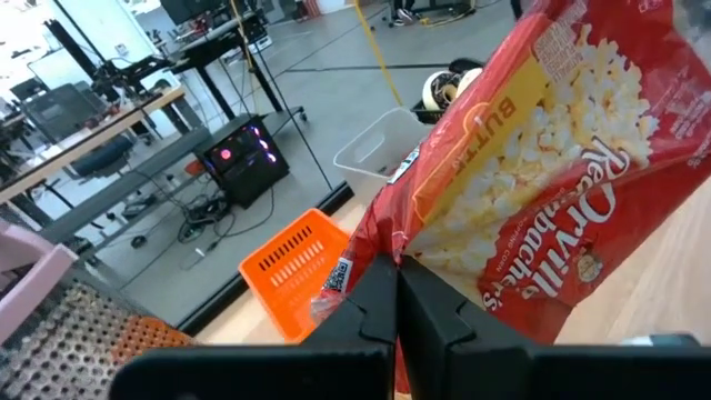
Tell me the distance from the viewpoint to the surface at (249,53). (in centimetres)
That's 294.3 cm.
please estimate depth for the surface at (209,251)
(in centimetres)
That's 227.7 cm.
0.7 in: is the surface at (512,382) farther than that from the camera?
yes
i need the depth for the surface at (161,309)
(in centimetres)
About 201.0 cm.
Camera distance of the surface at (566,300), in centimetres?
Maybe 12.7 cm.
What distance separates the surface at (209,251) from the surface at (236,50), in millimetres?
Close to 1794 mm.
